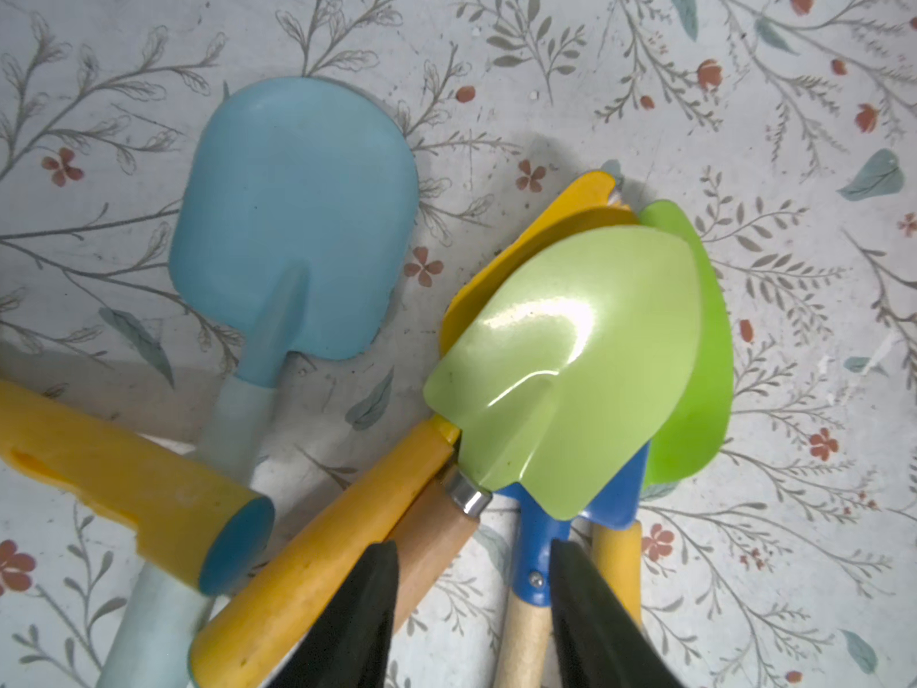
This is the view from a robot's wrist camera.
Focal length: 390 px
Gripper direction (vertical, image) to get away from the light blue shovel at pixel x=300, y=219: down.
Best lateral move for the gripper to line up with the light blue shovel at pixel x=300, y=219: left.
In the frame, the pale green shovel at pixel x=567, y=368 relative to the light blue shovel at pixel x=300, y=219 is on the right.
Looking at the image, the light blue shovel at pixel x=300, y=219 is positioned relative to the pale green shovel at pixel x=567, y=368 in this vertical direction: up.
